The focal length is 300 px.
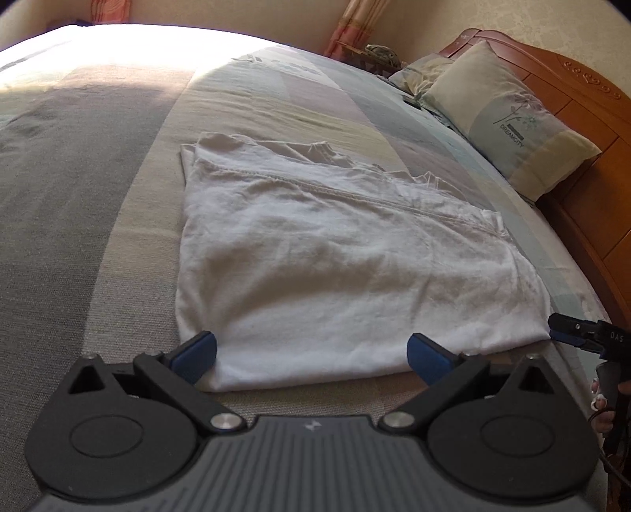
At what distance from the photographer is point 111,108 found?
0.252m

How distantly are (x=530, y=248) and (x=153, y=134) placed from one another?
64.2 cm

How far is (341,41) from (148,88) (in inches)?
84.24

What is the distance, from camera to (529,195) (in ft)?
2.354

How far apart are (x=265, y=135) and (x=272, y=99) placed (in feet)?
0.460

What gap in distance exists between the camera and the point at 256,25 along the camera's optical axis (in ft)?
5.425

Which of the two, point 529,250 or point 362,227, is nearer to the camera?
point 362,227

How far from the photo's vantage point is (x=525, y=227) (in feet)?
1.772

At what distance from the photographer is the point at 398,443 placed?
0.052 meters

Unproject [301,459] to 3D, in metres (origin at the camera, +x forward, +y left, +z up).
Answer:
(0.048, 0.002, -0.038)

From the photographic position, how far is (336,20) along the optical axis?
172.8cm

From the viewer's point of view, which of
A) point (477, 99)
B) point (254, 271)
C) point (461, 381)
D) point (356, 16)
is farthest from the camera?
point (356, 16)

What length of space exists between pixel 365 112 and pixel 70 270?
595 mm

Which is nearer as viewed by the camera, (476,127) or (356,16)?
(476,127)

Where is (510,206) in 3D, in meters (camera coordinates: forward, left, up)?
(0.582, -0.477, 0.139)

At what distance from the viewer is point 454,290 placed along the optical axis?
262 mm

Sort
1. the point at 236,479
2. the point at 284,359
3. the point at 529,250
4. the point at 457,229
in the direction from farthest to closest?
the point at 529,250 → the point at 457,229 → the point at 284,359 → the point at 236,479

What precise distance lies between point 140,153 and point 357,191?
0.229 metres

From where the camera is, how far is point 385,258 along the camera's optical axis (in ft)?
0.816

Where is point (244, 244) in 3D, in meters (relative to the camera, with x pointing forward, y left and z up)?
(0.195, 0.047, 0.014)

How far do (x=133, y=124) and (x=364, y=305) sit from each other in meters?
0.295

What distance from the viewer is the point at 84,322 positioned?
120 mm

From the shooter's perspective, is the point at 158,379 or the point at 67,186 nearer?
the point at 158,379
